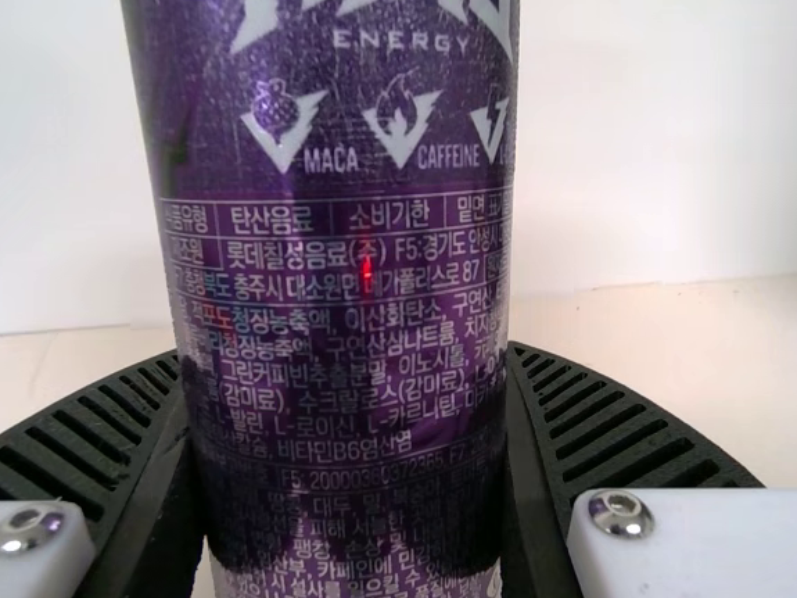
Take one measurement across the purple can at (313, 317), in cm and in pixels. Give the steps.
Physical size ~ 5.2 cm
Opposite edges: (173, 317), (506, 317)
Size in pixels = 506 - 173 = 333 px
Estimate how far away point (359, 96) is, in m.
0.065
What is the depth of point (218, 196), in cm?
6.9
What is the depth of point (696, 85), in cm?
21.8
